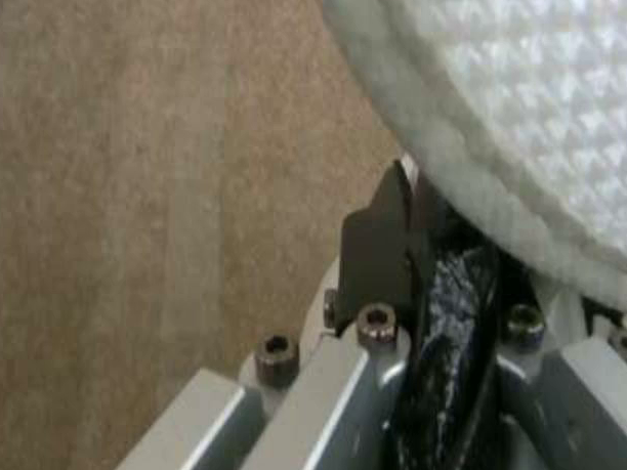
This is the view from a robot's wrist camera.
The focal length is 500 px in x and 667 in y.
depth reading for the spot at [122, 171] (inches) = 20
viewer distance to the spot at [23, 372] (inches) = 18
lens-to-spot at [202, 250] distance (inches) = 19
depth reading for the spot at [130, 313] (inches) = 18
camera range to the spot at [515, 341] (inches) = 4
